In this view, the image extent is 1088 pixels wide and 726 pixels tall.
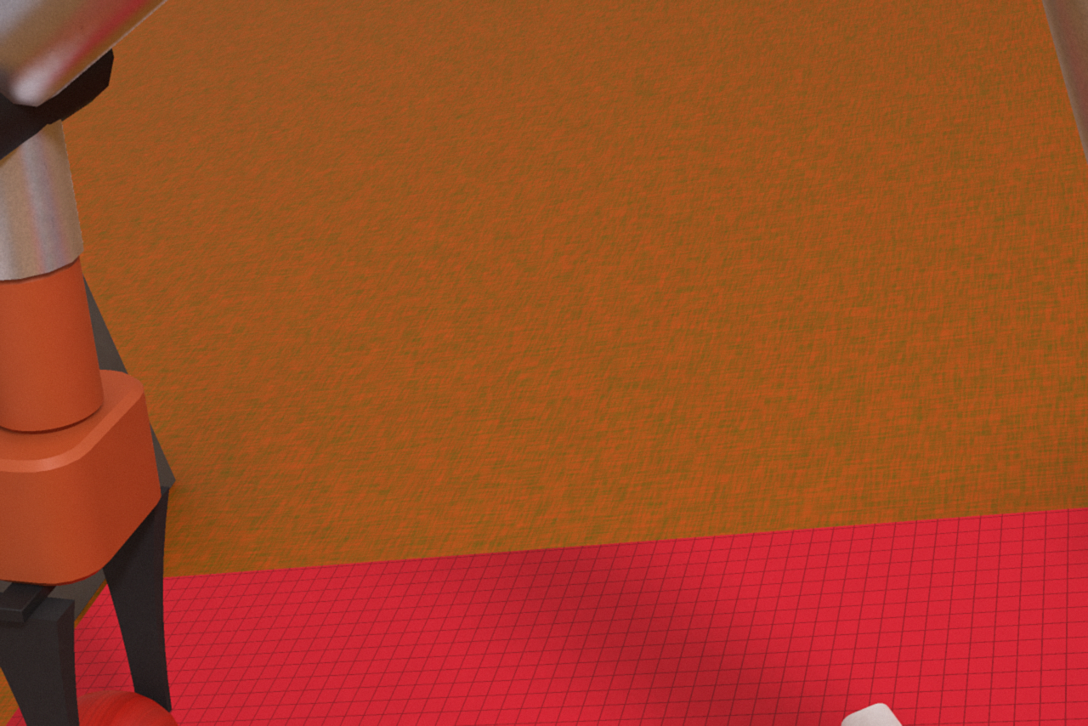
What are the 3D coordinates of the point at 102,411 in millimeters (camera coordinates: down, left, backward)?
(18, 165, -667)

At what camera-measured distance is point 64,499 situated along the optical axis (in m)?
0.641

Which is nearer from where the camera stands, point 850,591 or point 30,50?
point 30,50

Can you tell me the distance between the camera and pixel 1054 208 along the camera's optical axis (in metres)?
2.768

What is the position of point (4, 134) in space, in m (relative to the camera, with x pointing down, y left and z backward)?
(-0.075, 0.178, -0.587)

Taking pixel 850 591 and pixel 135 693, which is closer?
pixel 135 693

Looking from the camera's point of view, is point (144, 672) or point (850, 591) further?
point (850, 591)

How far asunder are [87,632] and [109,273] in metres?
2.698

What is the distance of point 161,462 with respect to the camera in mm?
2760

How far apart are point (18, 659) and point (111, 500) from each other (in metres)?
0.069

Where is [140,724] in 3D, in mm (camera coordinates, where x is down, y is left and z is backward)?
(148, 165, -728)

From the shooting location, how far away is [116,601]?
748 millimetres

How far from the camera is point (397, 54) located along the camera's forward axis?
4.407 m

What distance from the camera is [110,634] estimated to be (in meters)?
1.049

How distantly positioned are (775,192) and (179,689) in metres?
2.257

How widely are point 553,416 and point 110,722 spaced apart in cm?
192.8

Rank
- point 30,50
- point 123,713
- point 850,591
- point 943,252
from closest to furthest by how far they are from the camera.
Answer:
point 30,50 → point 123,713 → point 850,591 → point 943,252

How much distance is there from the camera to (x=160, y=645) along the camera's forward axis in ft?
2.478

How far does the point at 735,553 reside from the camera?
3.102 feet

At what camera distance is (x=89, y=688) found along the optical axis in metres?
1.006

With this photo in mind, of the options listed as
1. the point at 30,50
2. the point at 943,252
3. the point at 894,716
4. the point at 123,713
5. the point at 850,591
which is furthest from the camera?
the point at 943,252

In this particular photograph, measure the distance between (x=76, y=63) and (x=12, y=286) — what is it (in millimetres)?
99

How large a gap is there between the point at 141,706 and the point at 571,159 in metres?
2.820
